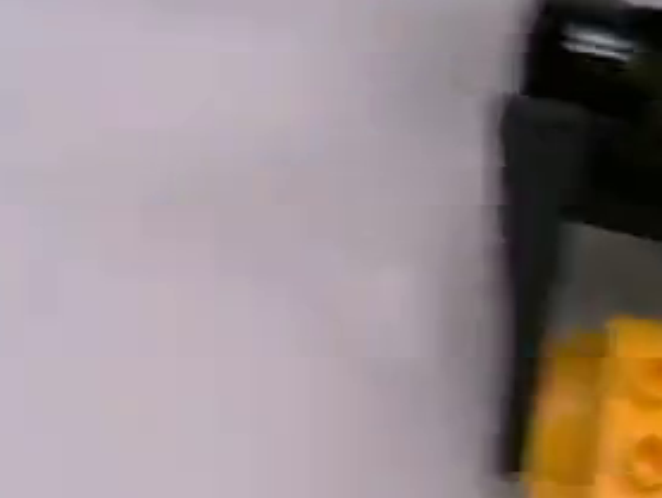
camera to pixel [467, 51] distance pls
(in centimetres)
33.1 centimetres
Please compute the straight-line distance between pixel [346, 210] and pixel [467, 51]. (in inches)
3.4 inches
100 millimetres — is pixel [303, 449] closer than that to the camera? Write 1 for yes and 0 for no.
0
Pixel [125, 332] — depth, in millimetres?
265 millimetres
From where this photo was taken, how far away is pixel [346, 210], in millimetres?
287 millimetres
